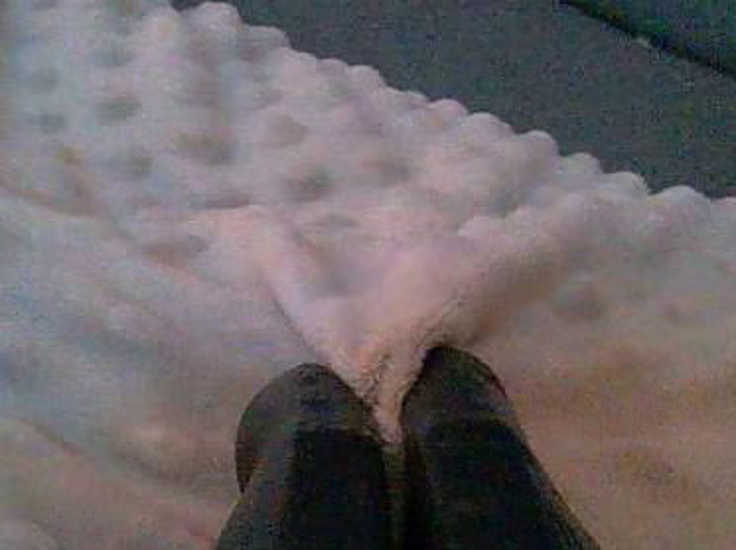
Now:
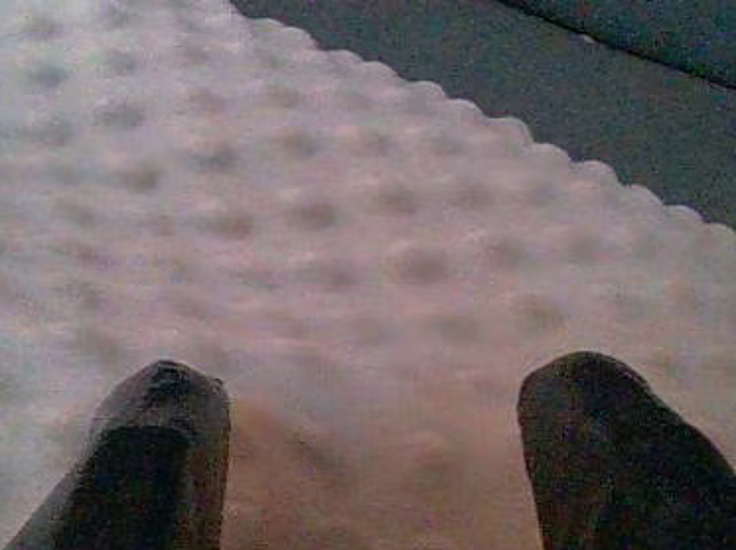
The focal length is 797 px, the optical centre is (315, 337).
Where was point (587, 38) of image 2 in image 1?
[641, 41]
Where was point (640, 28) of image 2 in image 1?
[697, 33]
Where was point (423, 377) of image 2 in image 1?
hidden
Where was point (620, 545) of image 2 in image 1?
on the gripper
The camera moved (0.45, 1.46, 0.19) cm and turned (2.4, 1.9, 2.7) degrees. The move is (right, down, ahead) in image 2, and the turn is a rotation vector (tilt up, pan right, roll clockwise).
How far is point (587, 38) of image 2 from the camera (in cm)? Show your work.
Match in image 1: (641, 41)
Lens distortion: small
Corrected for the turn = (641, 41) rotated by (-2.4, -1.9, -2.7) degrees = (593, 68)
Shift in y = 68 − 38 = 30 px
Pixels from centre = 68 − 337 = -269 px
Depth = (focal length × move down − pixels from centre × move ahead) ÷ shift = (797 × 1.46 − (-269) × 0.19) ÷ 30 = (1163.62 − (-51.11)) ÷ 30 = 1214.73 ÷ 30 = 40.5 cm
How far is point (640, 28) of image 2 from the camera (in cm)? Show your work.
Match in image 1: (697, 33)
Lens distortion: small
Corrected for the turn = (697, 33) rotated by (-2.4, -1.9, -2.7) degrees = (646, 58)
Shift in y = 58 − 28 = 30 px
Pixels from centre = 58 − 337 = -279 px
Depth = (focal length × move down − pixels from centre × move ahead) ÷ shift = (797 × 1.46 − (-279) × 0.19) ÷ 30 = (1163.62 − (-53.01)) ÷ 30 = 1216.63 ÷ 30 = 40.6 cm
